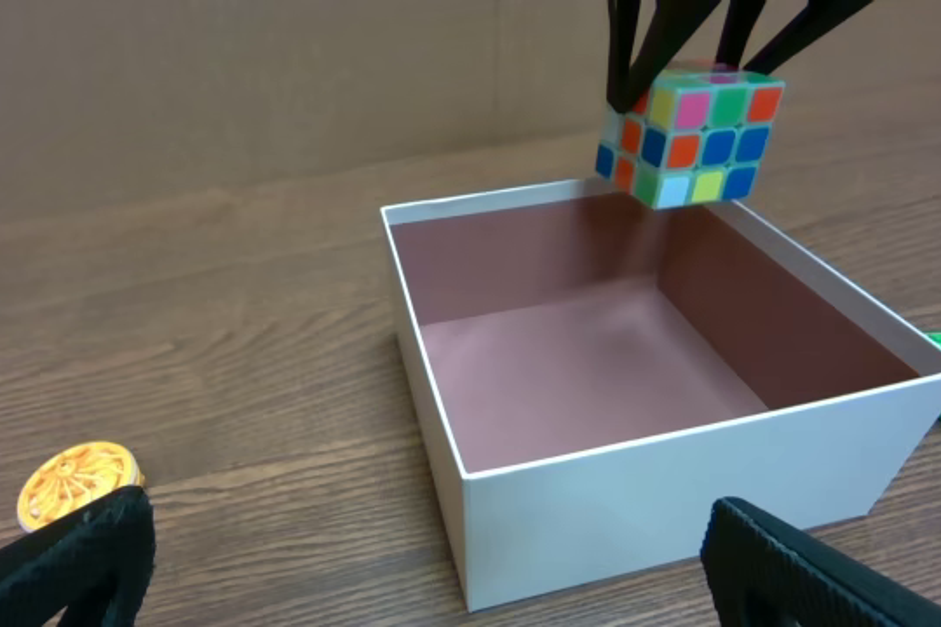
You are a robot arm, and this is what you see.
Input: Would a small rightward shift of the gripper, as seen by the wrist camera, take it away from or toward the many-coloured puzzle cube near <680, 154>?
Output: toward
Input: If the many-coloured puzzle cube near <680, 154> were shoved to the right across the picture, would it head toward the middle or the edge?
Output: the edge
